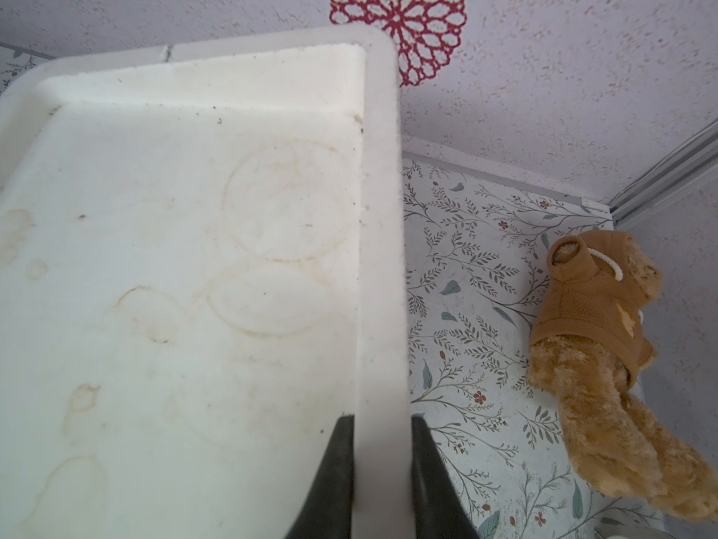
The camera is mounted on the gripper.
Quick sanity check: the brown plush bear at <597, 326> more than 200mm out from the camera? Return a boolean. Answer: True
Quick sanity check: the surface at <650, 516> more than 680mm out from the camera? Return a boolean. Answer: False
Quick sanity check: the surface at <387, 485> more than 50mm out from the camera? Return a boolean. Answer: True
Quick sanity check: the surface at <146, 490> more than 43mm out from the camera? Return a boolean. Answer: True
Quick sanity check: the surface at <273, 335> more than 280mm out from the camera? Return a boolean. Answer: False
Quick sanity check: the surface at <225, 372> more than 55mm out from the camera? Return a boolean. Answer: True
